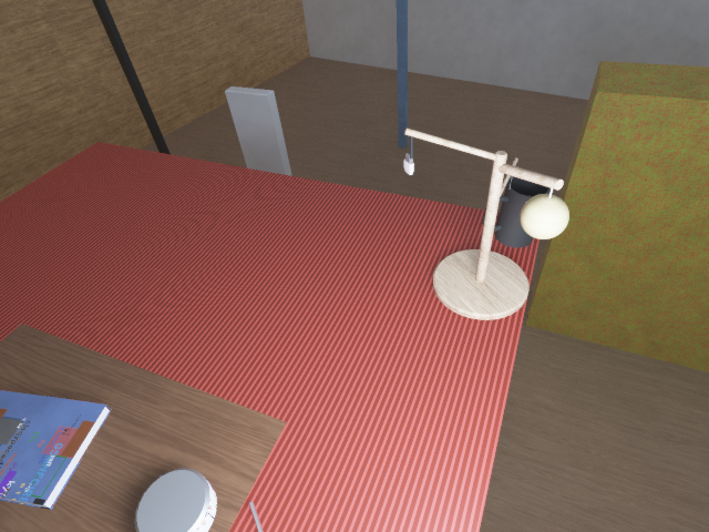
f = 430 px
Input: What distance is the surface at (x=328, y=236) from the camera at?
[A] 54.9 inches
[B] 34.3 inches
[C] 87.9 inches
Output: [B]
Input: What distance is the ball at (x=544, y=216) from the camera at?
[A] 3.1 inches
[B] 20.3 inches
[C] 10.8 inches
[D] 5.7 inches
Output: [B]
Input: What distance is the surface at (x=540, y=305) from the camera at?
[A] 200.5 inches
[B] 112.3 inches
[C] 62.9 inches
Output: [C]
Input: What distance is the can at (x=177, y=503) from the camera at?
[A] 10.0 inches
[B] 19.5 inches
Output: [B]
